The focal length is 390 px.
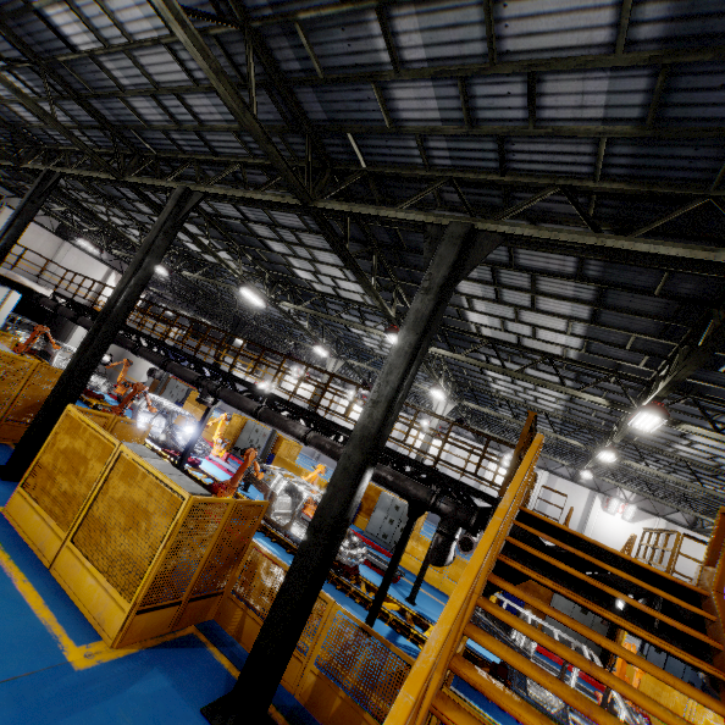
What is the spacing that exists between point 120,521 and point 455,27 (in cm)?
852

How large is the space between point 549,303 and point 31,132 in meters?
19.5

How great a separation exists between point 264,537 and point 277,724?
714 centimetres

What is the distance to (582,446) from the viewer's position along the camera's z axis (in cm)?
1809

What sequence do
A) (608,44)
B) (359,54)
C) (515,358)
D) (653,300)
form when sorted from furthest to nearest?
(515,358) > (653,300) > (359,54) > (608,44)

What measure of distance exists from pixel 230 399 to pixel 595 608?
11.1m

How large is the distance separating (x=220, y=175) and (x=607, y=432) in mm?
18651

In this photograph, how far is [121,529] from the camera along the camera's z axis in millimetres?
6171

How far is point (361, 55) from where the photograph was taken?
583cm

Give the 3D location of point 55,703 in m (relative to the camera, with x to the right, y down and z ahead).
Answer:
(-3.45, 3.84, 4.38)

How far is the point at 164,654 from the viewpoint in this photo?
5797 millimetres

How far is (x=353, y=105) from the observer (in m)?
6.79

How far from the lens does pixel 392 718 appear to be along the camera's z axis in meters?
2.00

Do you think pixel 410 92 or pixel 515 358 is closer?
pixel 410 92

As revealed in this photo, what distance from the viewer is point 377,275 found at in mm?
12956

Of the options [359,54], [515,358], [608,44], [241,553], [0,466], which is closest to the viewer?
[608,44]

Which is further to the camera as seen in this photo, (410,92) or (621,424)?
(621,424)

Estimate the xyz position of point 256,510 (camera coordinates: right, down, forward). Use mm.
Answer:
(-1983, 2791, 7330)

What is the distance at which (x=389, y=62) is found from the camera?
18.8 ft

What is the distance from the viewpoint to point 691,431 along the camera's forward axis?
10601 mm

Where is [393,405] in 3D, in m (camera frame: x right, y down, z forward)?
(0.47, 0.66, 5.87)

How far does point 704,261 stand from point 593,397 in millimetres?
7609

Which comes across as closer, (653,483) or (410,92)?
(410,92)
